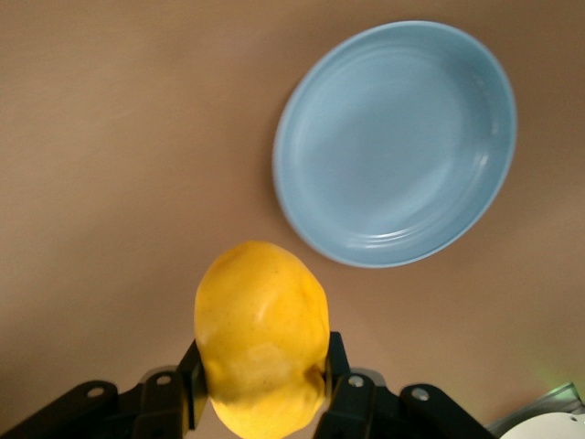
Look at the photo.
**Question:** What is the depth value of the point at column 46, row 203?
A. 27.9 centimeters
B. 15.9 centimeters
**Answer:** A. 27.9 centimeters

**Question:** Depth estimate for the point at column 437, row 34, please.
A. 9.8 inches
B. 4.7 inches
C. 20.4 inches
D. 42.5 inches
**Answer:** A. 9.8 inches

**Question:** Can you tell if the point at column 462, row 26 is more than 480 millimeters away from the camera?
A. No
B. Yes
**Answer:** A. No

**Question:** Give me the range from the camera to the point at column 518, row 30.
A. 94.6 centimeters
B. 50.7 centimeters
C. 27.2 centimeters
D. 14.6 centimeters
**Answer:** C. 27.2 centimeters

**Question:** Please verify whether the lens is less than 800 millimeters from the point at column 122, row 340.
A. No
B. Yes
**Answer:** B. Yes

